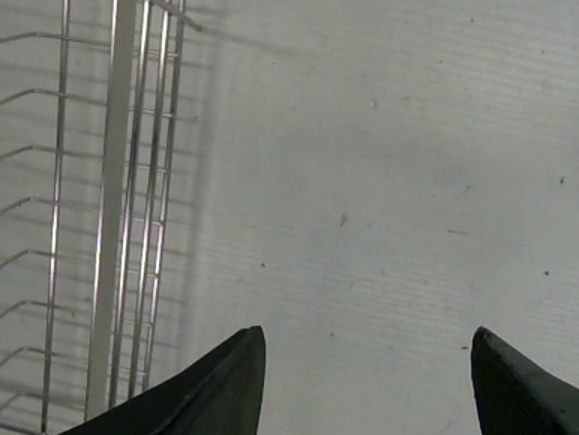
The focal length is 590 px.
Say the depth of the spot at (141, 198).
Around 14.1in
I'm checking: the spot at (35, 432) further than 30in from the camera?
No
Report the depth value at the spot at (59, 168).
Around 14.5in
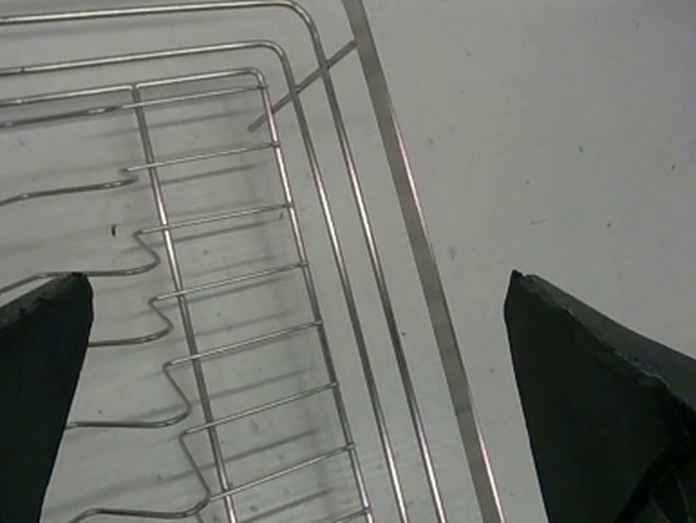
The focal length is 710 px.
Say the depth of the spot at (534, 46).
Around 17.7in
I'm checking: the spot at (129, 26) further than 7in from the camera?
Yes
Report the depth value at the spot at (673, 256).
Around 18.3in
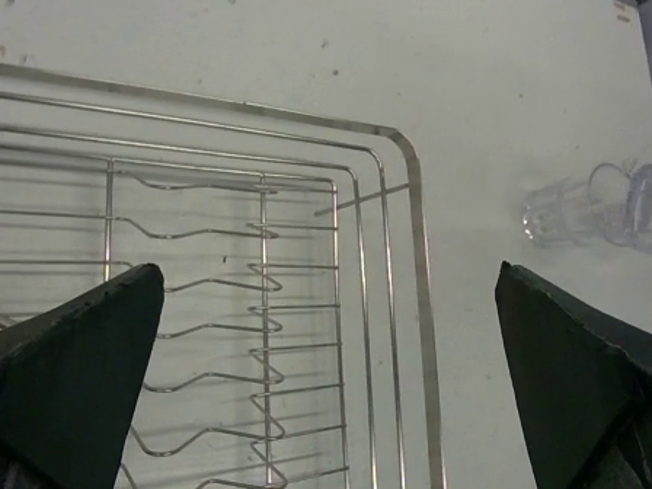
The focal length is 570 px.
Say the depth of the spot at (529, 90).
Around 25.3in
I'm checking: the spot at (201, 166) further than 36in from the camera?
No
Report the depth value at the spot at (364, 329).
Around 18.9in
